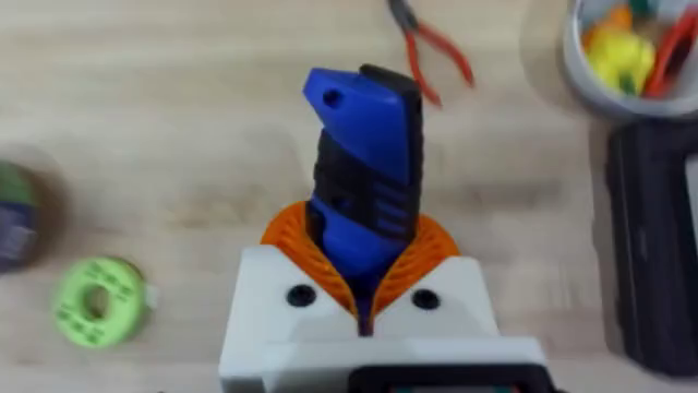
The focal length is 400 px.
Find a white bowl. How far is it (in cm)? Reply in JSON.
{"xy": [625, 60], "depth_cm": 37.4}
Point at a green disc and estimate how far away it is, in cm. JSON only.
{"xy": [98, 302], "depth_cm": 42.5}
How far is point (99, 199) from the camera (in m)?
0.440
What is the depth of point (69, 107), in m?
0.449
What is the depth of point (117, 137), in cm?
44.5
